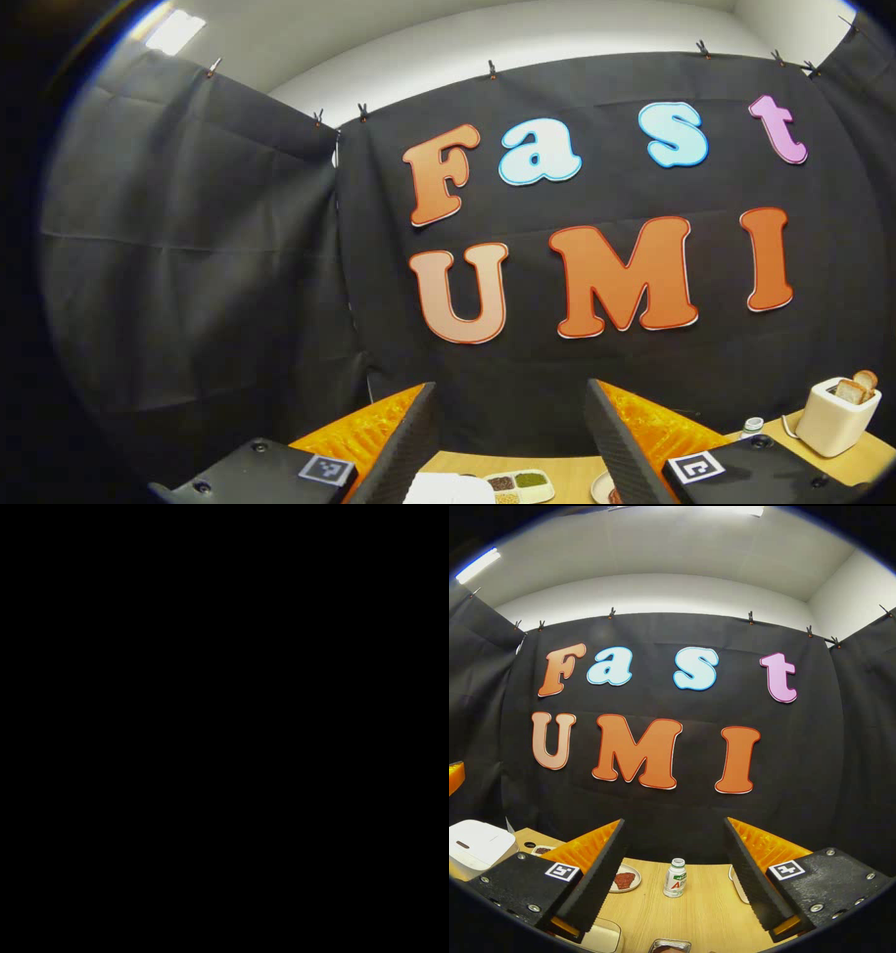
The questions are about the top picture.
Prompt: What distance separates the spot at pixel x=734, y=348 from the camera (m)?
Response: approx. 0.495 m

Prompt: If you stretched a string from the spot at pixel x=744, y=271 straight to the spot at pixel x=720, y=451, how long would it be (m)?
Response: approx. 0.789 m

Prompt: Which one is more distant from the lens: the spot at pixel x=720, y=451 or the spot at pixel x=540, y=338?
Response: the spot at pixel x=540, y=338

